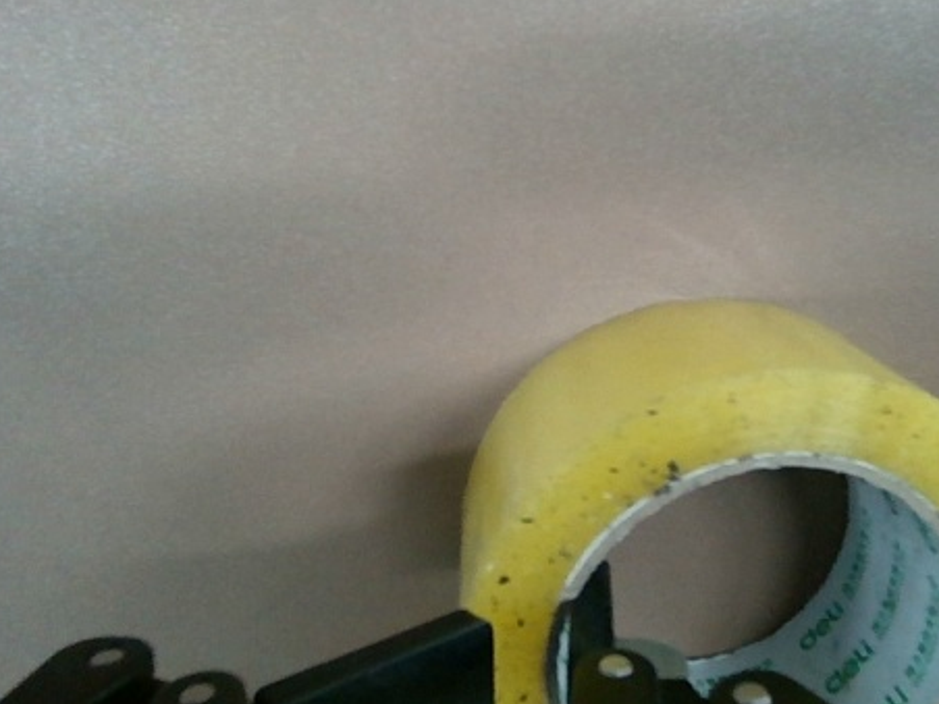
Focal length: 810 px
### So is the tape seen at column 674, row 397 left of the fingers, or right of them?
Right

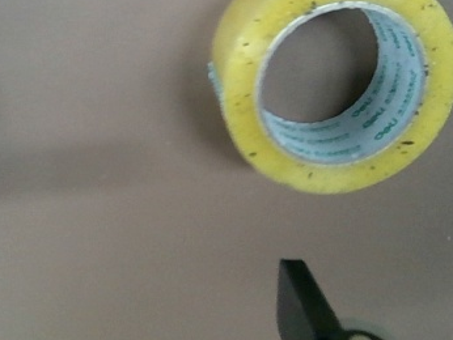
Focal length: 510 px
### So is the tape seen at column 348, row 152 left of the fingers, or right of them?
Right

